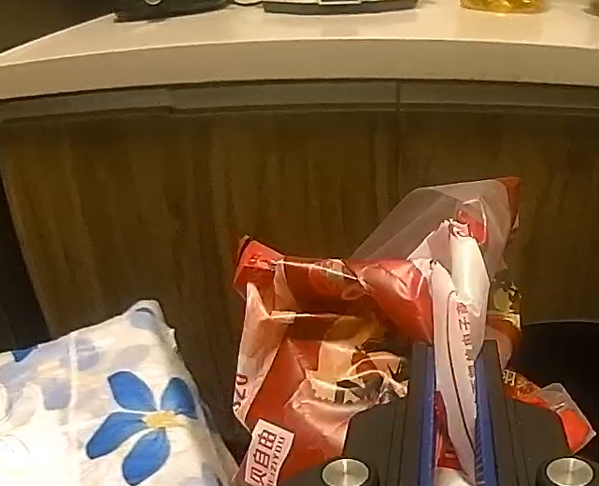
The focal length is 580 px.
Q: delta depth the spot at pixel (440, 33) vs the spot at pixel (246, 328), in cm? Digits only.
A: 52.5
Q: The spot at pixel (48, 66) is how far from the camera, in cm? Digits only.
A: 70.9
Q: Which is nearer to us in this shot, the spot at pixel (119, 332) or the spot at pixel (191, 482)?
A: spot at pixel (191, 482)
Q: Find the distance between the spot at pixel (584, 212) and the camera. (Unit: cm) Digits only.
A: 70.7
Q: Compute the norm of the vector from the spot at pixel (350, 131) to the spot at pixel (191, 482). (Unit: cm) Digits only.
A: 49.5
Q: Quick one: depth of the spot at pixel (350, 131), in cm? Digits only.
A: 70.7
